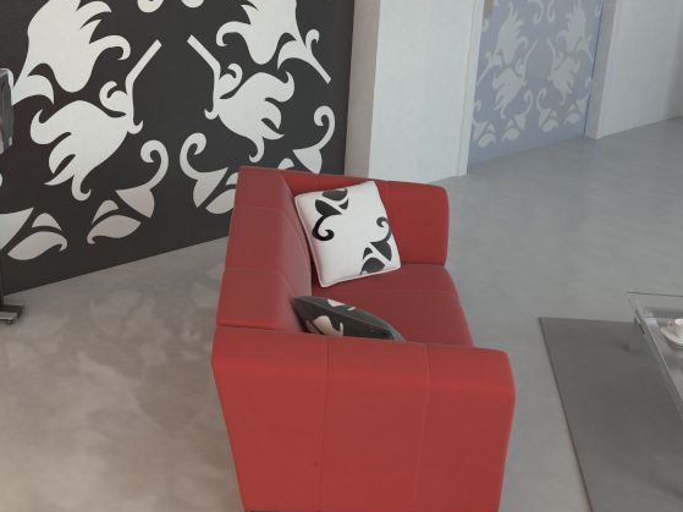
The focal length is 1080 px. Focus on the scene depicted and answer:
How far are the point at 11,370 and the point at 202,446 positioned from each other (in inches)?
37.7

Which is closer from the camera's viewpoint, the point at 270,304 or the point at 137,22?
the point at 270,304

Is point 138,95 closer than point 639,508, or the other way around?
point 639,508

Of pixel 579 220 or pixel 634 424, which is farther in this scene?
pixel 579 220

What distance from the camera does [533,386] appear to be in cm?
455

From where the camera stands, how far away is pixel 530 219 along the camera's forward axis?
6.36 m

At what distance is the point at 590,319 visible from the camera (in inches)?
203

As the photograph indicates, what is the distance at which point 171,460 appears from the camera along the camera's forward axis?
3.91 metres

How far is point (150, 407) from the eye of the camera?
4228 mm

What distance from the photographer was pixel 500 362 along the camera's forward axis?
3.32 meters

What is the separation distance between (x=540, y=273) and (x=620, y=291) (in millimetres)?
413

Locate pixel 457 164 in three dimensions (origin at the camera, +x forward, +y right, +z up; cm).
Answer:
(699, 75, 59)

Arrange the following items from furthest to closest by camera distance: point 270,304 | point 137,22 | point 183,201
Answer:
point 183,201 > point 137,22 > point 270,304

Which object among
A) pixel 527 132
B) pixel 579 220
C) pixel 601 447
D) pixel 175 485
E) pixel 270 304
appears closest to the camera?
pixel 270 304

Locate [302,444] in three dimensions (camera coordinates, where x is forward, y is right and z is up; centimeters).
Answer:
(335, -12, -58)

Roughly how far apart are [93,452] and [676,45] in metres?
6.09

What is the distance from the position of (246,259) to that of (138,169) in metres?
1.74

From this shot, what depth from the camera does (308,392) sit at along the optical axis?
3237 millimetres

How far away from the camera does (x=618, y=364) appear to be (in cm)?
475

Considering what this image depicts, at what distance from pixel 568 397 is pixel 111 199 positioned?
2.36 meters

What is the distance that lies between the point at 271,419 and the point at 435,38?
3719mm

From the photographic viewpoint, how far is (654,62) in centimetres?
821

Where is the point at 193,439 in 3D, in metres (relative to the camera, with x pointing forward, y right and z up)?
(4.04, -0.55, -0.68)
